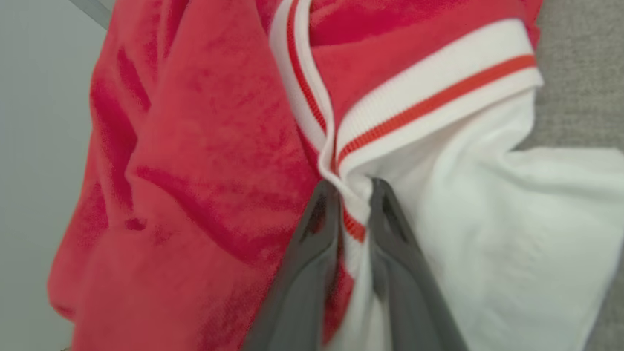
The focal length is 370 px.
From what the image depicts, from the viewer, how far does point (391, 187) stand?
98mm

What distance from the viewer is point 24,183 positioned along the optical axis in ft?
1.448

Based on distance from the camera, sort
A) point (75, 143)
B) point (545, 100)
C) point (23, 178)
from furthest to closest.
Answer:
1. point (75, 143)
2. point (23, 178)
3. point (545, 100)

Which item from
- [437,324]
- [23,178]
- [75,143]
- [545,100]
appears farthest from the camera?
[75,143]

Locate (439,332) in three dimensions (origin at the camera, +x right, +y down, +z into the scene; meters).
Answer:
(0.022, 0.027, 0.061)

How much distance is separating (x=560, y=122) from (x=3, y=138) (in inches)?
20.95

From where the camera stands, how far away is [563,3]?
0.108 metres

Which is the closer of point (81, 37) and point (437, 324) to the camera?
point (437, 324)

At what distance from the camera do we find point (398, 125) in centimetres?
9.5

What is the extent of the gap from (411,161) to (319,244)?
0.037 m

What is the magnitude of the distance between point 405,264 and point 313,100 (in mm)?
54

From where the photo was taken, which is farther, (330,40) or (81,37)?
(81,37)

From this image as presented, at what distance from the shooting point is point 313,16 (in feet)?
0.367

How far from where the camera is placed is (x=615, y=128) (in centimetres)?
8.5

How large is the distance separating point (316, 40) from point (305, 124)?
28mm

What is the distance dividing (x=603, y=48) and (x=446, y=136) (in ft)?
0.177

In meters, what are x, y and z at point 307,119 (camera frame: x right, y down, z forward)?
(-0.001, -0.017, 0.107)

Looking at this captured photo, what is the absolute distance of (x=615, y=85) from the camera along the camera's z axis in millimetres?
89

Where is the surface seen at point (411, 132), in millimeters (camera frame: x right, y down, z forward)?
(26, -12, 94)

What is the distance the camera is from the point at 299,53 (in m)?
0.110

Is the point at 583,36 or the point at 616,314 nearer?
the point at 616,314

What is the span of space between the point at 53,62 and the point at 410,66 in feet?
1.714

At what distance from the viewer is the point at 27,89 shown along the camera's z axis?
44.1 cm
